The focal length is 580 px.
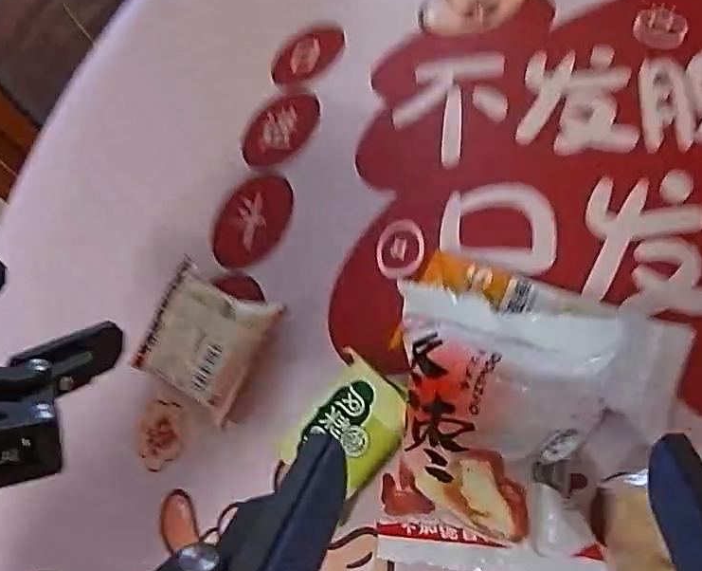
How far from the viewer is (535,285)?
9.32 inches

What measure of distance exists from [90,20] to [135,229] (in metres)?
1.265

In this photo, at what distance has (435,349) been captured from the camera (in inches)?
7.68

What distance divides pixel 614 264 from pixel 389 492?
14.3cm

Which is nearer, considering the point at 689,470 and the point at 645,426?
the point at 689,470

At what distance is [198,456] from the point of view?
11.26 inches

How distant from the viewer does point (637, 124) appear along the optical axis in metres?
0.269

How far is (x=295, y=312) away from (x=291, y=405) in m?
0.048

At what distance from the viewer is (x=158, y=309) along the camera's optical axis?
313mm

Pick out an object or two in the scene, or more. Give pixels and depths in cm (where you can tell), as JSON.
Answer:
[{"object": "small sachet", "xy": [344, 422]}, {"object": "red sign", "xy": [638, 209], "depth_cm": 25.0}, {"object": "flat barcode packet", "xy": [207, 346], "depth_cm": 29.1}, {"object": "big bread packet", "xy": [524, 398], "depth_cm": 17.9}]

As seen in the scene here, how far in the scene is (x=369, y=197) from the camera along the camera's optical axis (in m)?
0.311

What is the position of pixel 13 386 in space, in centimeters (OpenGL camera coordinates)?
(-10.8, -3.0, -15.8)

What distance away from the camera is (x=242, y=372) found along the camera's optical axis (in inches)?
11.05

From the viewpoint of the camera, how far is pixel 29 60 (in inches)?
44.85

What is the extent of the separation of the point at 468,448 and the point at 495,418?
13mm

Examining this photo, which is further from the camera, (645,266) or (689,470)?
(645,266)

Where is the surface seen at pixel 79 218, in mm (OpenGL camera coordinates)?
(-214, 50, -413)

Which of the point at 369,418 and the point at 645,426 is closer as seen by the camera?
the point at 645,426
